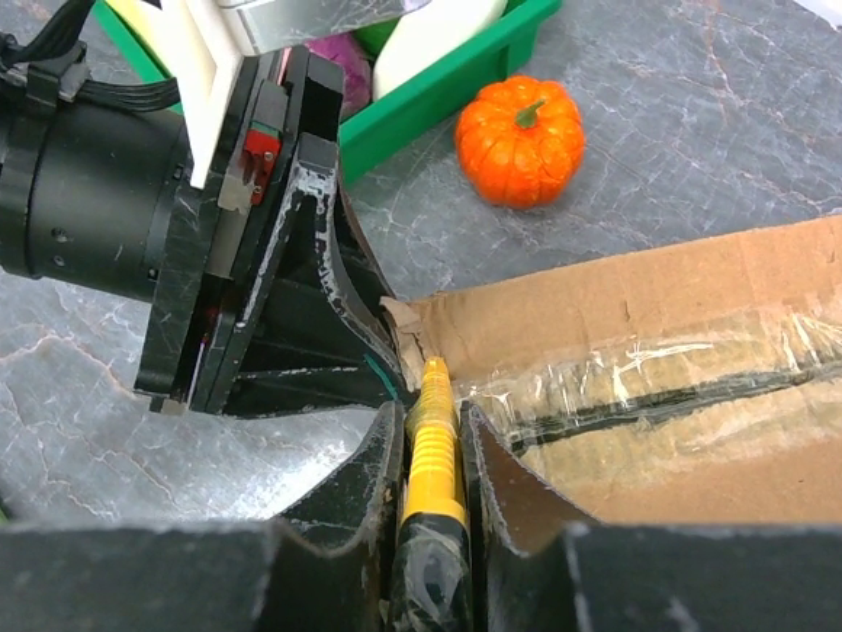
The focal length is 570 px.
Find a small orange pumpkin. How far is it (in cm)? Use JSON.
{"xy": [520, 137], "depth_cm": 32.9}
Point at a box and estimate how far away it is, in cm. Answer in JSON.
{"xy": [720, 378], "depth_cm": 20.8}
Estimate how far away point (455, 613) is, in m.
0.077
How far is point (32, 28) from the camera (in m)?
0.428
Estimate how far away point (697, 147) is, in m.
0.380
